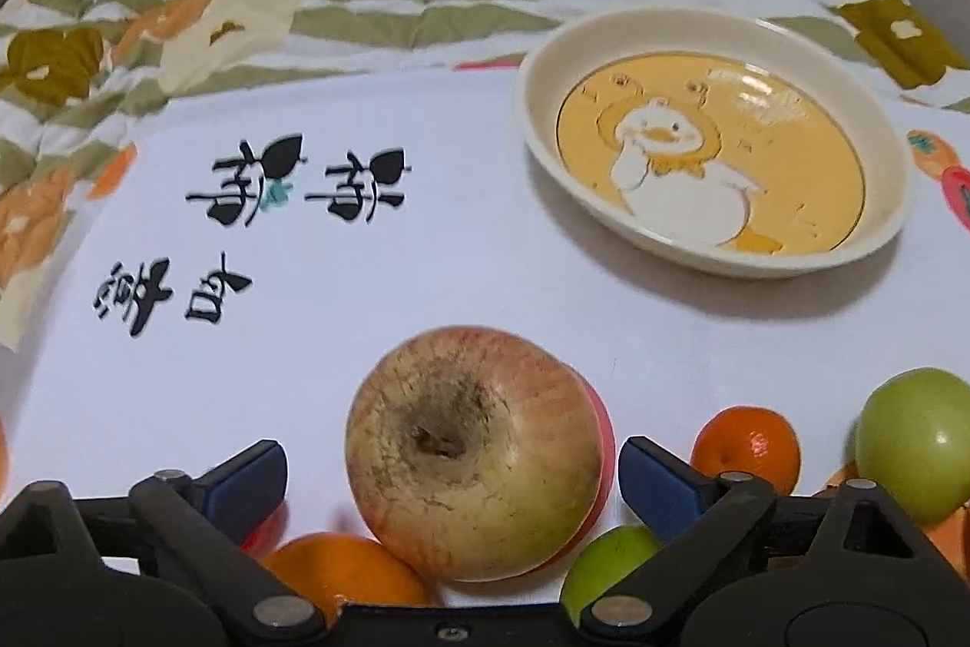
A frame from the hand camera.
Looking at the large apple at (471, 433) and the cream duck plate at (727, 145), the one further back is the cream duck plate.
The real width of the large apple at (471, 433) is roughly 2.7 in.
